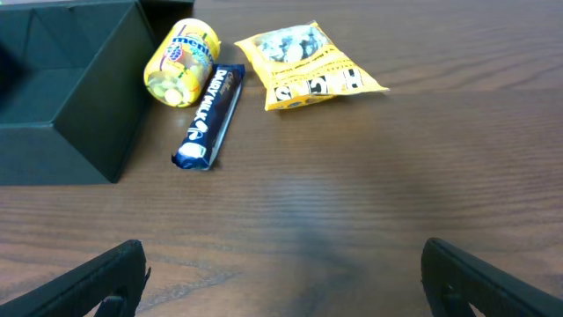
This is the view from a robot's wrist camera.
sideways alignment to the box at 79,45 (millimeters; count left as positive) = 241
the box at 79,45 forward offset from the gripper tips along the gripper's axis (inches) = 11
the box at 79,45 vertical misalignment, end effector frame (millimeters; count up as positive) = 52
